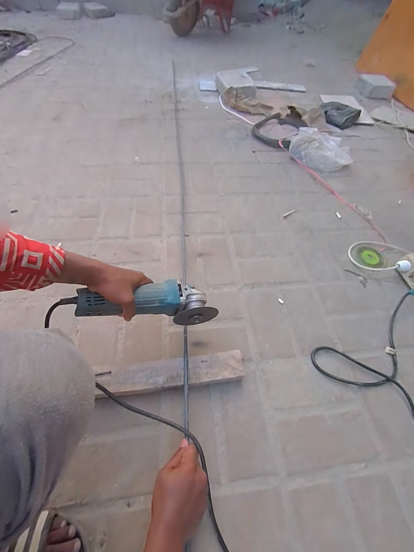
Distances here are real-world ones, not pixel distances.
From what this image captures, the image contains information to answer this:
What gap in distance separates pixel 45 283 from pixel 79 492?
36.8cm

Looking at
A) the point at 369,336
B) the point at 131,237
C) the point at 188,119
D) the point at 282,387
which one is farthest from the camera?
the point at 188,119

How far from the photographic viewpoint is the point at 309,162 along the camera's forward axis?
1.05 meters

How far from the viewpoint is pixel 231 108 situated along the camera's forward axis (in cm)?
132.1

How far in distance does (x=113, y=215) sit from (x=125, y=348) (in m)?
0.46

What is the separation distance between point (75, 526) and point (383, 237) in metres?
1.06

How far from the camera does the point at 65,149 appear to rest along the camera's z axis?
106.0cm

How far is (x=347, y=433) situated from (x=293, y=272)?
1.317 feet

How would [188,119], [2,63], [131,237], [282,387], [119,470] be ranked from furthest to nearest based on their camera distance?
[2,63] → [188,119] → [131,237] → [282,387] → [119,470]

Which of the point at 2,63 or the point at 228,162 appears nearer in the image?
the point at 228,162

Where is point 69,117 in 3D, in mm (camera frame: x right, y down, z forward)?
(-669, -771, 1205)

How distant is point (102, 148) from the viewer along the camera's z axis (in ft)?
3.49

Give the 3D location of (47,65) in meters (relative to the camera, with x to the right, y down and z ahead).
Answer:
(-0.992, -1.310, 1.545)

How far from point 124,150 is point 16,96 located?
78.4cm

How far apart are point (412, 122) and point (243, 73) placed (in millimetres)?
955

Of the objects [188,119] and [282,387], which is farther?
[188,119]

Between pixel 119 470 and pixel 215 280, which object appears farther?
pixel 215 280

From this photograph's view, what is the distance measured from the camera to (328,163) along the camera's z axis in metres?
1.03

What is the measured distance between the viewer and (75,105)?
4.150 feet

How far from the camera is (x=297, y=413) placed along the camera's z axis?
0.52 metres

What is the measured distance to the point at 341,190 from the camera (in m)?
0.98

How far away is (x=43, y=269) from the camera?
1.224 ft

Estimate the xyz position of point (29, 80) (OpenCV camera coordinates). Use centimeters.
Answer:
(-100.3, -110.1, 139.8)
